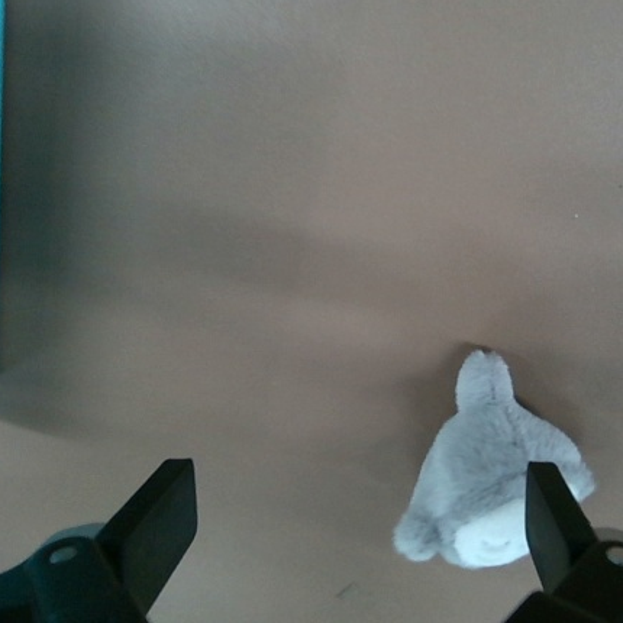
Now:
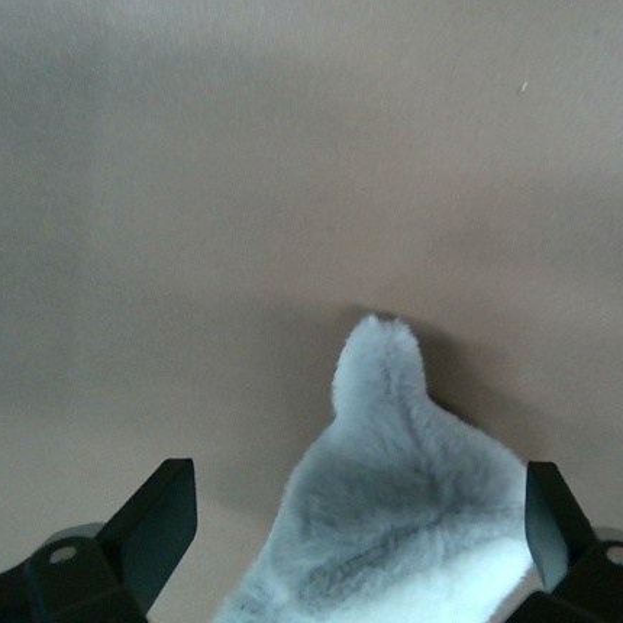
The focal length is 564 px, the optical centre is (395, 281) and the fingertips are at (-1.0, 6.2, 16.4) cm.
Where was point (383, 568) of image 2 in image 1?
[501, 495]
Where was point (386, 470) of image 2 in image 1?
[497, 443]
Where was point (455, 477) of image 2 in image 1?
[536, 448]
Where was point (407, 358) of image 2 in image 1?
[503, 377]
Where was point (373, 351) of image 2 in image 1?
[483, 373]
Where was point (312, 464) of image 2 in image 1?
[446, 441]
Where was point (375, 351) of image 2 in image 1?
[485, 373]
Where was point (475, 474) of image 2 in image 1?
[547, 447]
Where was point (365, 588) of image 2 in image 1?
[492, 506]
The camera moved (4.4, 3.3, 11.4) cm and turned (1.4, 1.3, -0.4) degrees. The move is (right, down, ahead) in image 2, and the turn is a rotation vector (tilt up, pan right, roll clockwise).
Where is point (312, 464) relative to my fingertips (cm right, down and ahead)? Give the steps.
In image 1: (446, 441)
Lens distortion: small
Corrected for the turn = (446, 441) rotated by (-1.4, -1.3, 0.4) degrees = (432, 456)
Disparity in x = 432 − 312 = 120 px
Pixels from centre = 432 − 395 = 37 px
Depth = (focal length × move right − pixels from centre × move ahead) / disparity = (564 × 4.4 − 37 × 11.4) / 120 = (2481.6 − 421.8) / 120 = 2059.8 / 120 = 17.2 cm
Right of the camera = (x − centre x) × depth / focal length = (312 − 395) × 17.2 / 564 = -2.5 cm
Down from the camera = (y − centre y) × depth / focal length = (464 − 281) × 17.2 / 564 = 5.6 cm
Offset = (right, down, depth) − fingertips = (-2.5, 5.6, 17.2) − (-1.0, 6.2, 16.4) = (-1.5, -0.6, 0.8) cm
Between the fingers? maybe
